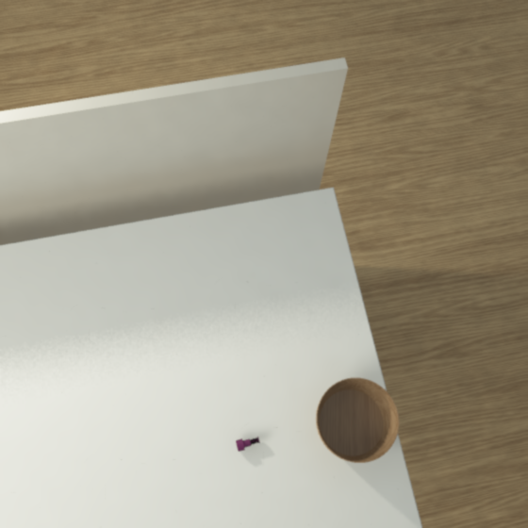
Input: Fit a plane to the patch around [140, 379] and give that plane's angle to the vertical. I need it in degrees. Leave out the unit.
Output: 90
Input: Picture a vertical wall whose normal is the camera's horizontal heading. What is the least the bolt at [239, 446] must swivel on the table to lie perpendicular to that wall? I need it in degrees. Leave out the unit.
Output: 72
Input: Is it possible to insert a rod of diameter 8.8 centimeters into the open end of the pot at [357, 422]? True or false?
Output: True
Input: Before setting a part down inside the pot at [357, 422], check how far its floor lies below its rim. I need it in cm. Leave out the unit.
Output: 6.4
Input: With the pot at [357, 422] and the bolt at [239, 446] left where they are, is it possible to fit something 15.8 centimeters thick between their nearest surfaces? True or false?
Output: False
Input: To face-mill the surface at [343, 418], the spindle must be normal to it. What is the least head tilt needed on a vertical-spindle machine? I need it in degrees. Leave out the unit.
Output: 0
